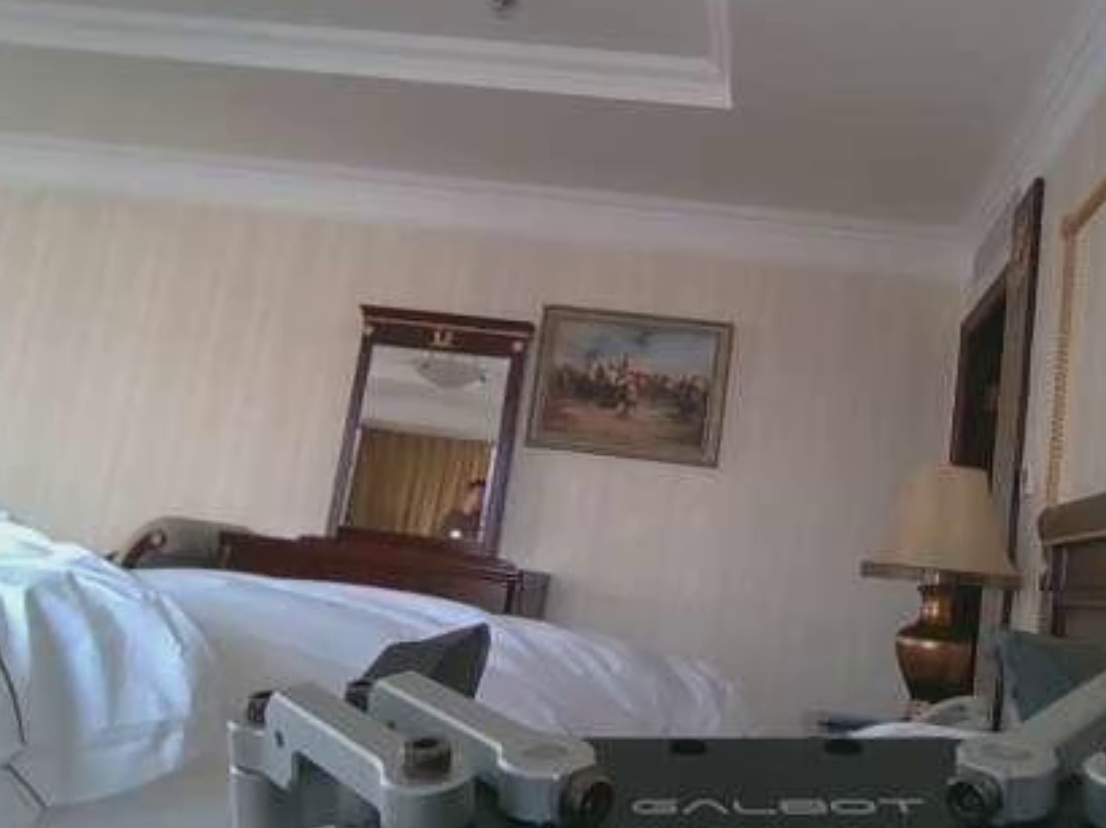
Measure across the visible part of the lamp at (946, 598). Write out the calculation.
True size ≈ 55.7 cm
Edge pixels: (912, 477), (970, 679)
Size in pixels = sqrt((970 - 912)^2 + (679 - 477)^2) = 210 px
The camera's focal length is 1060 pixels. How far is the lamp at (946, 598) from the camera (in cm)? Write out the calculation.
Distance = focal length * true size / size in pixels = 1060 * 55.7 / 210 = 281.2 cm
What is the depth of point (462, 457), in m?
4.283
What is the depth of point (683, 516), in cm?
422.4
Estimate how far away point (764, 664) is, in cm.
409.5
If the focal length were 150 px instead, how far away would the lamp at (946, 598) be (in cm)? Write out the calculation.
Distance = focal length * true size / size in pixels = 150 * 55.7 / 210 = 39.8 cm
